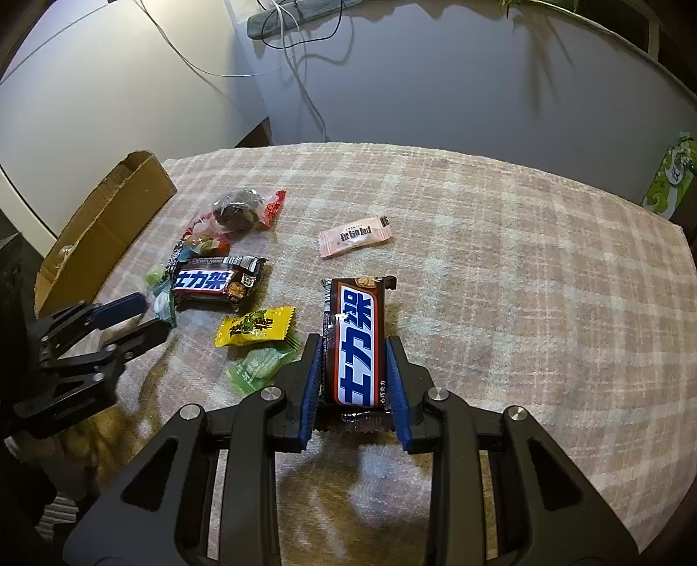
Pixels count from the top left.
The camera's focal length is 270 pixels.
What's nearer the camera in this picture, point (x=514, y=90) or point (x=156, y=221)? Point (x=156, y=221)
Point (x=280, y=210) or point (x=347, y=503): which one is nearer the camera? Point (x=347, y=503)
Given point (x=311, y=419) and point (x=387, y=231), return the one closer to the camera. Point (x=311, y=419)
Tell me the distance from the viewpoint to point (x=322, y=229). 19.0 centimeters
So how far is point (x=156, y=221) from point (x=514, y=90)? 68.9 centimeters
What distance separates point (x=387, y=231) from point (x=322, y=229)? 4.8 centimeters
